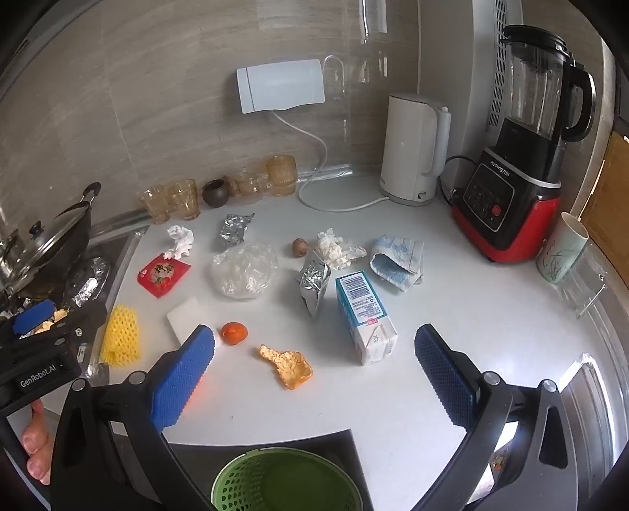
spatial distance the surface at (514, 178) to the surface at (119, 355) ... 0.730 metres
dist the surface at (256, 345) to the surface at (170, 261) ... 0.282 metres
the surface at (219, 153) camera range ... 0.541 metres
